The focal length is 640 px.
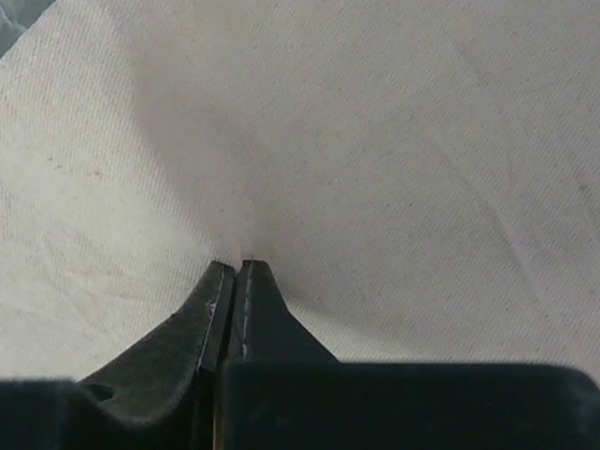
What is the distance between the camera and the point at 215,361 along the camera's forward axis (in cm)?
8.8

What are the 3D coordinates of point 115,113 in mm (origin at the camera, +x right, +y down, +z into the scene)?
(-42, -25, 142)

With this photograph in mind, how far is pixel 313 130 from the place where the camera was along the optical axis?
0.14m

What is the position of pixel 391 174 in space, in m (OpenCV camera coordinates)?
(0.020, -0.011, 0.143)

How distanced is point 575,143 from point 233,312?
0.265ft

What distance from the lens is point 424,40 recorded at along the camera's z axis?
137 millimetres

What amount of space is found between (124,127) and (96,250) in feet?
0.10

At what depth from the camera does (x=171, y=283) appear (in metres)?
0.15

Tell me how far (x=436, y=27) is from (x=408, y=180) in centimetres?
3.4

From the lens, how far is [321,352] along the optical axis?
0.300 ft

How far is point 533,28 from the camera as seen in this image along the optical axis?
134 mm

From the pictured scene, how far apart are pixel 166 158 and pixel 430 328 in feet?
0.23

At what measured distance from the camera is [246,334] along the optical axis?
0.313 feet

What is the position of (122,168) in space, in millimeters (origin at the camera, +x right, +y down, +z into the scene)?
(-41, -13, 144)

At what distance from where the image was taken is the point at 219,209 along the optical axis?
0.15 metres

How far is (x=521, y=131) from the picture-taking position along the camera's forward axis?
13.8 centimetres
